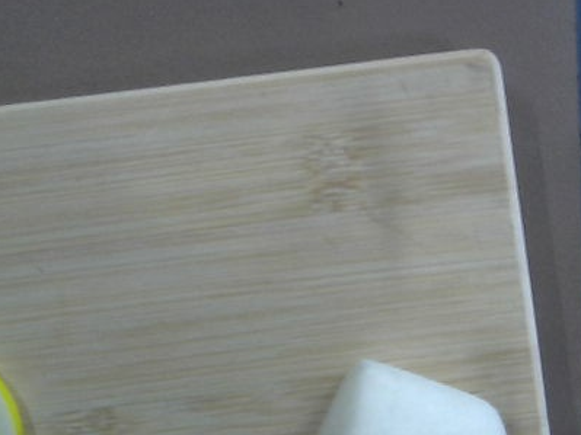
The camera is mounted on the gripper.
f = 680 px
the surface at (255, 32) camera distance:
17 cm
camera-to-surface at (37, 307) distance:
16 cm
the surface at (37, 307) to the surface at (53, 160) straight line:
3 cm
the surface at (102, 48) z-depth:
18 cm
range the surface at (443, 282) to the surface at (255, 32):
8 cm
the surface at (443, 282) depth from viewpoint:
16 cm
real distance the surface at (447, 237) to the surface at (471, 393):
4 cm
